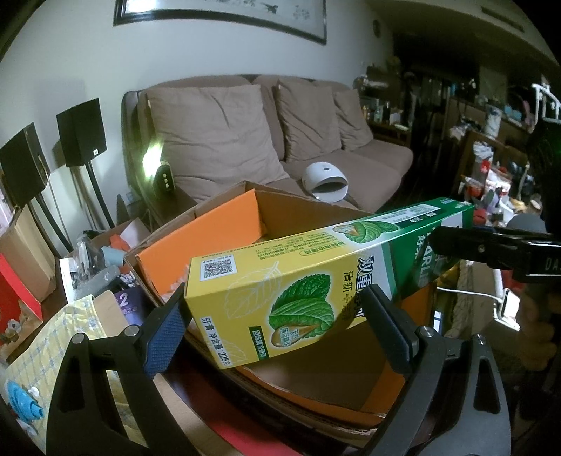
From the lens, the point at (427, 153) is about 2.686 m away.
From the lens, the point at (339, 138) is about 1.358 m away.
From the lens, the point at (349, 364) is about 0.182 m away.
